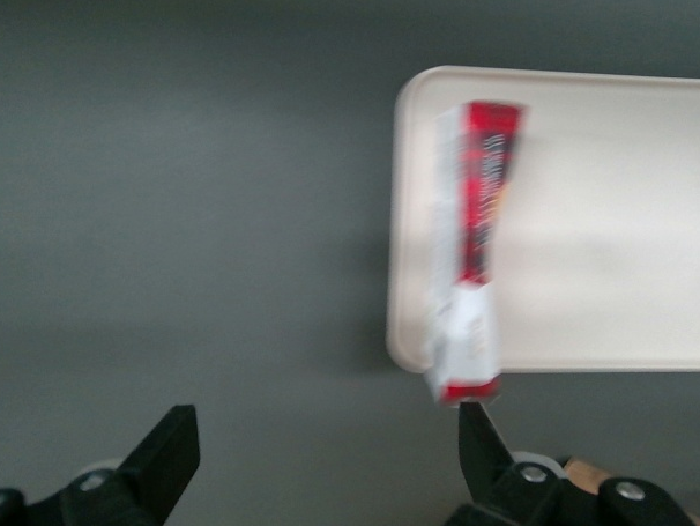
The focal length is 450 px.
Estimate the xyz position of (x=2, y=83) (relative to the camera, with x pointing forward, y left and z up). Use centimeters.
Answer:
(36.1, 27.6, 14.3)

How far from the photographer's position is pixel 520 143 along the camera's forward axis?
388 mm

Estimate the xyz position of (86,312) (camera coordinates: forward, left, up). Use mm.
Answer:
(399, 234, -44)

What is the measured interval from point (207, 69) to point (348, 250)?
189 millimetres

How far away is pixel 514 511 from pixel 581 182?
0.374 m

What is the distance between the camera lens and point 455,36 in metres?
0.369

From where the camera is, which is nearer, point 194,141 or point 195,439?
point 195,439

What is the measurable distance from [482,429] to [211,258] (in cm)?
31.6

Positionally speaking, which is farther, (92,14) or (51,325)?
(51,325)

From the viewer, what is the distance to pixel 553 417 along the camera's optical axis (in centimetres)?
43.8

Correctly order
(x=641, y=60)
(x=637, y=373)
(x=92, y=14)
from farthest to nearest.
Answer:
(x=637, y=373), (x=641, y=60), (x=92, y=14)

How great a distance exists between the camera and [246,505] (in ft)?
1.455

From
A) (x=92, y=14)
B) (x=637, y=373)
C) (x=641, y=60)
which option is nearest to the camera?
(x=92, y=14)

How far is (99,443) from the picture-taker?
42.4 centimetres

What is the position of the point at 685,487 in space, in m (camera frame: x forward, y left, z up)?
(0.460, -0.351, -0.234)

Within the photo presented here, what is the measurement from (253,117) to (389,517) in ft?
1.334

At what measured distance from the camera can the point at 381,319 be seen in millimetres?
412

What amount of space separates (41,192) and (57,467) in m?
0.259

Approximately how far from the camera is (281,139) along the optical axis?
37.8 centimetres

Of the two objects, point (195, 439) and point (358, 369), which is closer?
point (195, 439)

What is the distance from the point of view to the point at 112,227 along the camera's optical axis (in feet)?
1.266

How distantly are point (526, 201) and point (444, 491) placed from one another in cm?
29.8

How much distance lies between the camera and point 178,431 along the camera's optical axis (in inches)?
5.26
